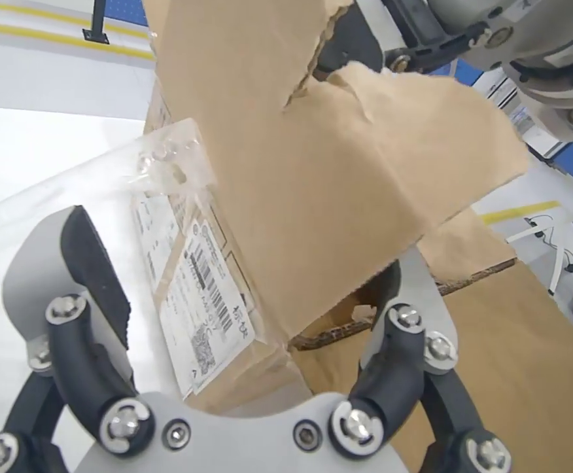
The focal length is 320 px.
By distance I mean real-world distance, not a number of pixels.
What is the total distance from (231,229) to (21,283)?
3.74 inches

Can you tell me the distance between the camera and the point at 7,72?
117.7cm

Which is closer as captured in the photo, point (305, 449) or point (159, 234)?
point (305, 449)

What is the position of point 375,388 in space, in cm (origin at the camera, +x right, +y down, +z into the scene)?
(2.0, 3.4, 7.4)

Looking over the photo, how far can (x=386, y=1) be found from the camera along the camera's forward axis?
0.135 m

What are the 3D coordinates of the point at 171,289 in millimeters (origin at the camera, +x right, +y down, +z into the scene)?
(-89, 41, 235)

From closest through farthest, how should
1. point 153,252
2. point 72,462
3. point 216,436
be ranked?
point 216,436, point 72,462, point 153,252

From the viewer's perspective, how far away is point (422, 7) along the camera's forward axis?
0.432 ft

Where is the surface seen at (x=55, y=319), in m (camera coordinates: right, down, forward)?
(-0.058, 0.021, 0.072)

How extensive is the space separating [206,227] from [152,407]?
126 mm

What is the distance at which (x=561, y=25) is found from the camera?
0.419 ft

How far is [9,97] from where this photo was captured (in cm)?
110.7

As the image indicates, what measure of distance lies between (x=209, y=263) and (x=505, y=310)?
0.229m

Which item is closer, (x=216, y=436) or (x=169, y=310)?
(x=216, y=436)

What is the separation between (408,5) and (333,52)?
0.135 ft

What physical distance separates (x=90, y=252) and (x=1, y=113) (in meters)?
0.388

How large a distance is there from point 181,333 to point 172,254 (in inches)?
2.32

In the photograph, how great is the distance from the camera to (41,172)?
0.300 meters

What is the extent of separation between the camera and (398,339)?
8.5 centimetres

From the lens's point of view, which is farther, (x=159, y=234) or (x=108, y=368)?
(x=159, y=234)

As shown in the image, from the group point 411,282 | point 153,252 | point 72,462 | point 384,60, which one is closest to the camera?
point 411,282

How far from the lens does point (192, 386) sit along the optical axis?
0.722 feet

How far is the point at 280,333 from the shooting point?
0.450 feet
